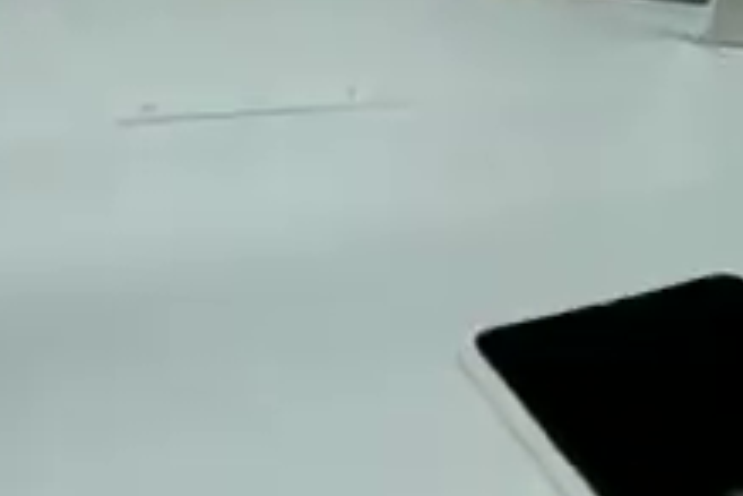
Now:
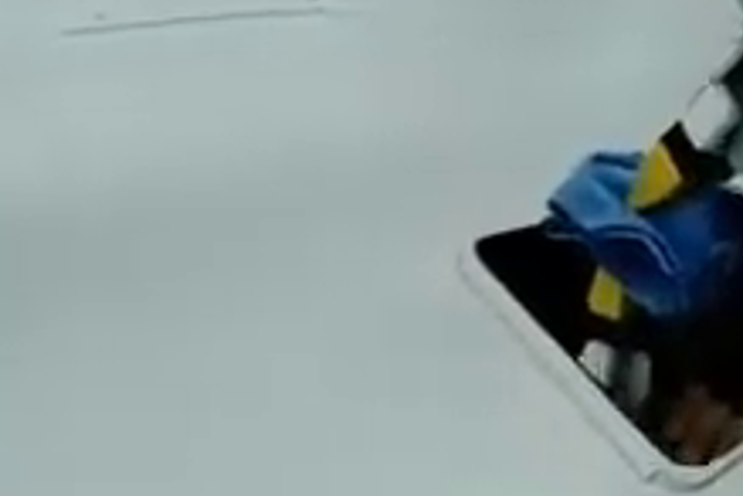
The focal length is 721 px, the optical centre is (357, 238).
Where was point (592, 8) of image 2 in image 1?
[624, 96]
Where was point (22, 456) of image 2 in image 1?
out of view
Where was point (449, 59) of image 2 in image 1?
[477, 154]
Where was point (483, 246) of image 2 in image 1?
[484, 339]
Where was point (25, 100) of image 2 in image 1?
[76, 189]
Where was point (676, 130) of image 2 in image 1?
moved
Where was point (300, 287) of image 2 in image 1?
[314, 374]
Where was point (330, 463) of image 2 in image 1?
out of view
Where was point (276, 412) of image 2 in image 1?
[282, 485]
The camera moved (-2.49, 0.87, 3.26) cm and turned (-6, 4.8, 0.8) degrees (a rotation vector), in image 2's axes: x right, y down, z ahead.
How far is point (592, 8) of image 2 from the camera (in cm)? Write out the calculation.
Same point in image 1: (624, 96)
Lens distortion: too large to triangulate
Depth by eye ≈ 79.9 cm
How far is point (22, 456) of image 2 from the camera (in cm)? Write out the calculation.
Same point in image 1: out of view, so can't triangulate
Depth by eye ≈ 23.1 cm
